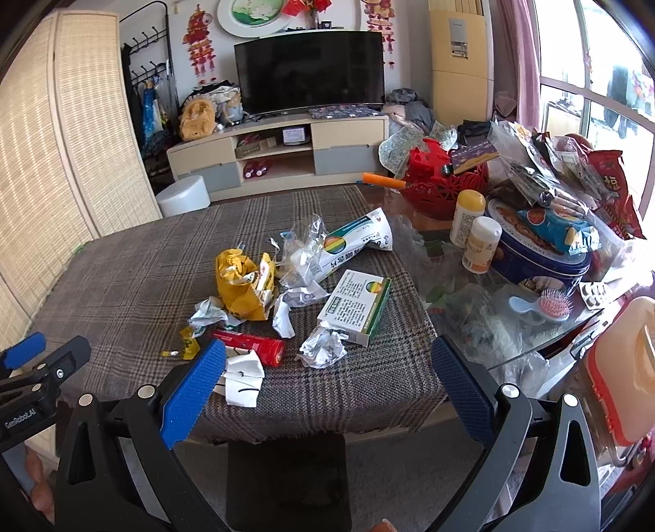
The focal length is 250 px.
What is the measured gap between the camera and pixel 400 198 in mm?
561

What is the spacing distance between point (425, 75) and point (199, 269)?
2100mm

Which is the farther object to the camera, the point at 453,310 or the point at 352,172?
the point at 352,172

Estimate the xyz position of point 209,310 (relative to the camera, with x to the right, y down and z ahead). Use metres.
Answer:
(-0.124, 0.044, 0.247)

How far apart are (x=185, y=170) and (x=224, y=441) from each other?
165.3 centimetres

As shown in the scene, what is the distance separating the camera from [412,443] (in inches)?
18.39

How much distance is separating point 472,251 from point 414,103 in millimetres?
1683

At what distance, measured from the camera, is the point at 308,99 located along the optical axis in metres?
1.54

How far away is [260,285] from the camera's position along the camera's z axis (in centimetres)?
28.7

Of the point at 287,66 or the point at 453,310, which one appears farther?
the point at 287,66

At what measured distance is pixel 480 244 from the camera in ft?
1.08

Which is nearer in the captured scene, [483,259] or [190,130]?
[483,259]

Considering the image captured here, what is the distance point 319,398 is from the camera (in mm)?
238

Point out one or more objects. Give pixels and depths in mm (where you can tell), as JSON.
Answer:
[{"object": "crumpled yellow bag", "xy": [241, 284], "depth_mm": 270}, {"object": "pink hairbrush", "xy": [548, 304]}, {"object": "dark stool", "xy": [288, 483], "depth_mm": 272}, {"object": "white printed wrapper", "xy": [352, 241], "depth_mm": 355}, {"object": "red tube", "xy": [250, 344], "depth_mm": 261}, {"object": "blue tin", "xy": [540, 257], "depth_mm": 279}]

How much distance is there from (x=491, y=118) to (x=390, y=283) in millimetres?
1803

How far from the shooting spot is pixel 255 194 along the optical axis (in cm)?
160.5

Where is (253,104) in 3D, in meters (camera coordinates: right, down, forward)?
(-0.536, -1.222, 1.521)

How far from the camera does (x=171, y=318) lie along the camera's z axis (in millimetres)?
332
